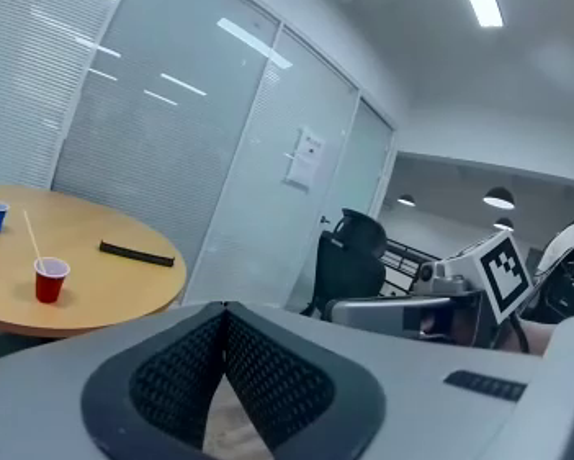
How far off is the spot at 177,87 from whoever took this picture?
121 centimetres, roughly.
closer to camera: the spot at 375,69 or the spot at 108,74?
That's the spot at 108,74.
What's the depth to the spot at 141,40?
The camera is 96 centimetres from the spot at 141,40.
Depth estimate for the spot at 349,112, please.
Somewhere near 224 centimetres.
